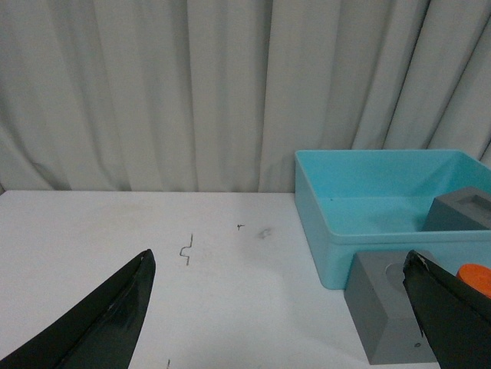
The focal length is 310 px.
Please say whether the small dark scribble @ x=189, y=246 lies to the right of the robot's hand.
a) Yes
b) No
Answer: b
The small dark scribble @ x=189, y=246: how far in front of the fingers, along the direction the hand points?
a) 30.0 cm
b) 6.5 cm
c) 13.9 cm
d) 64.5 cm
Answer: a
